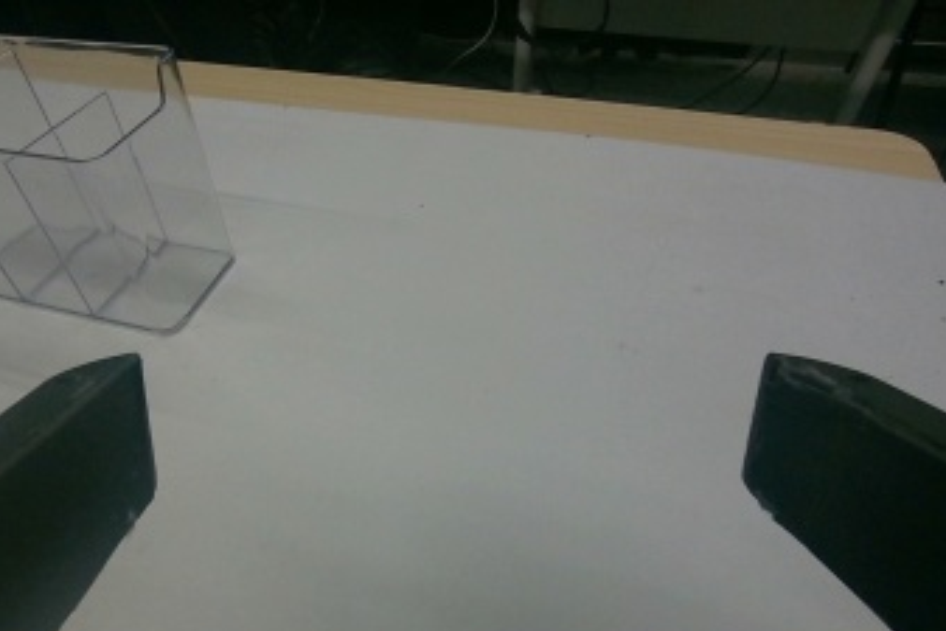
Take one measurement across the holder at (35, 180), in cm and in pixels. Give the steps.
Physical span ~ 11.3 cm
Edges: (12, 299), (30, 36)
Span in the image = sqrt((30 - 12)**2 + (299 - 36)**2) = 264 px
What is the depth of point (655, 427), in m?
0.215
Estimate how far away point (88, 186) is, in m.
0.216
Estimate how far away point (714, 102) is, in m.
1.654
